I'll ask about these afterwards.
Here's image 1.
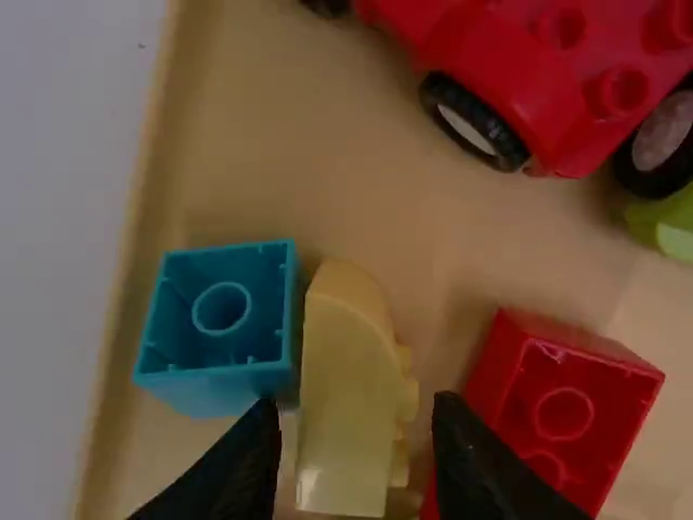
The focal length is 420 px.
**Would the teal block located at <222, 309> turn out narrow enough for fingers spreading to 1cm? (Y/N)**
N

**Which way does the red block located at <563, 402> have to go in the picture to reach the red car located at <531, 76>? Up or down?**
up

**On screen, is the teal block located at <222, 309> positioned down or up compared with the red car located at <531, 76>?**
down

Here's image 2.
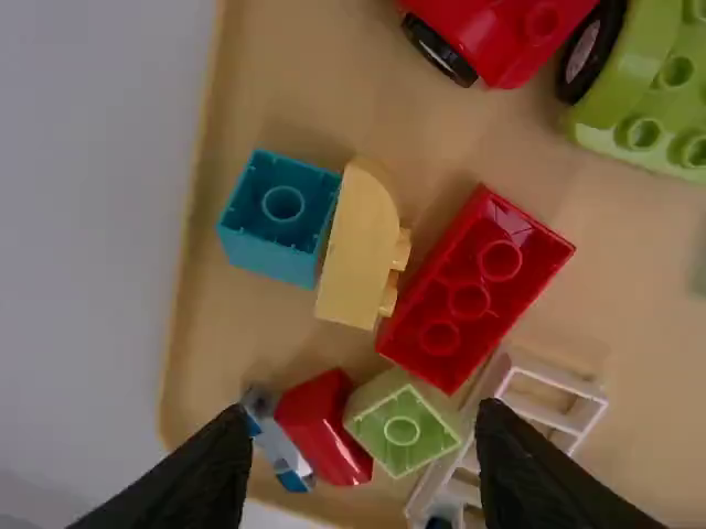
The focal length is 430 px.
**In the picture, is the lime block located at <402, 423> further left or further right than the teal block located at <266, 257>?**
right

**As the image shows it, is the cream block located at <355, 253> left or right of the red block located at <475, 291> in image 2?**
left

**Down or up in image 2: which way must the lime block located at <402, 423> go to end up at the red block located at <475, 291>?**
up

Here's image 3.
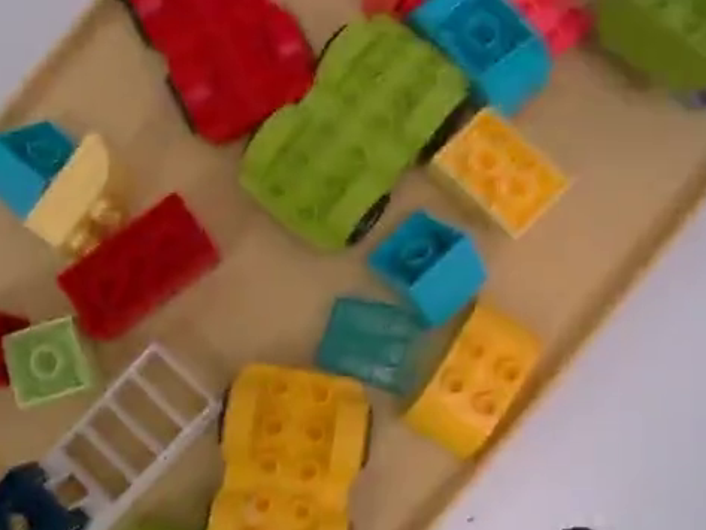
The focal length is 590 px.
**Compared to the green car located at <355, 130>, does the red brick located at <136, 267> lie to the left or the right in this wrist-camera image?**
left

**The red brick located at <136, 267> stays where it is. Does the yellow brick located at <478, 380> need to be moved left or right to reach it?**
left

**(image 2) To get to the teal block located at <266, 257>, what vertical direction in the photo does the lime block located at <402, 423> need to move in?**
up

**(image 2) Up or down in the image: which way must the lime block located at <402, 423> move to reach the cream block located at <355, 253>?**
up

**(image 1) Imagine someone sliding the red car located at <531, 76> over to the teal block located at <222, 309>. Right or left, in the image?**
left

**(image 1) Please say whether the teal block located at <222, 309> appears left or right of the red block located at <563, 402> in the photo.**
left

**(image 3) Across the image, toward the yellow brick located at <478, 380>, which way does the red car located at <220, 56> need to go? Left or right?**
right

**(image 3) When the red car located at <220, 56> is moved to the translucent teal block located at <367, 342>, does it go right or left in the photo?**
right

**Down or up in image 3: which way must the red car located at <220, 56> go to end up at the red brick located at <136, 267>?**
down

